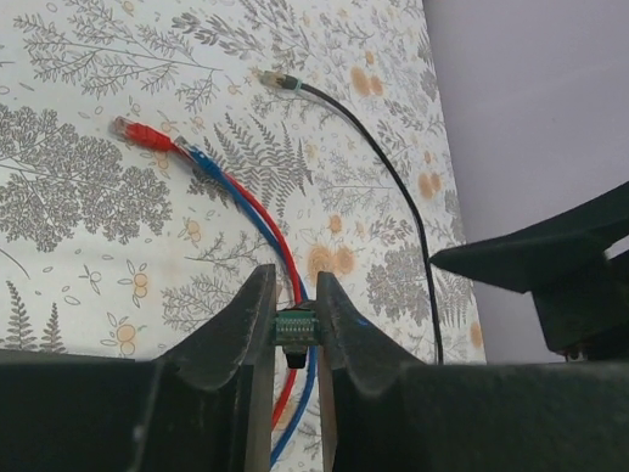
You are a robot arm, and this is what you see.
The red plug seen at column 141, row 134 lies to the gripper's left.
Looking through the camera, the floral table cover seen at column 73, row 240 is about 29.7 cm away.
Only counting the approach direction, the red plug seen at column 141, row 134 is forward of the fingertip plane by 18.4 cm.
